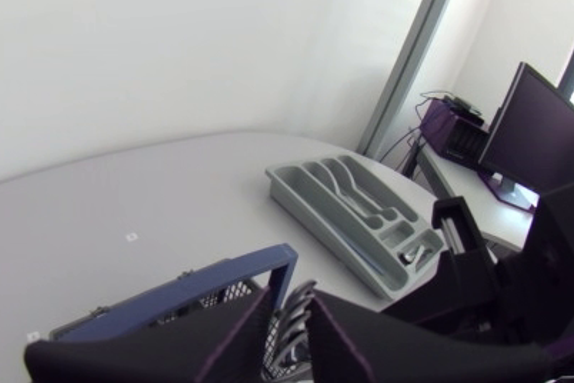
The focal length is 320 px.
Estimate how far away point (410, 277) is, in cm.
56.0
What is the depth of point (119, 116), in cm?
61.5
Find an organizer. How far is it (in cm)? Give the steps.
Location: (379, 236)
Opposite edges: (297, 161), (420, 275)
Size in pixels = sqrt((420 - 297)^2 + (275 - 161)^2) = 168 px
Physical size ≈ 35.4 cm
Distance from the camera = focal length * physical size / size in pixels = 320 * 35.4 / 168 = 67.4 cm
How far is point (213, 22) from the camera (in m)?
0.61
